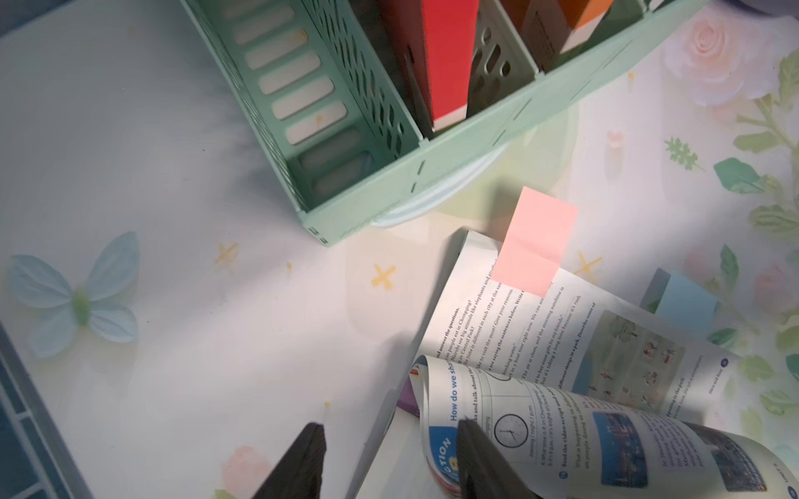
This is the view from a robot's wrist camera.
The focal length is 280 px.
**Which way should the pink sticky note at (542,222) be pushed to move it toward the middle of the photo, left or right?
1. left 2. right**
1

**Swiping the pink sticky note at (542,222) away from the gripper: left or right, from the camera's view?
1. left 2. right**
2

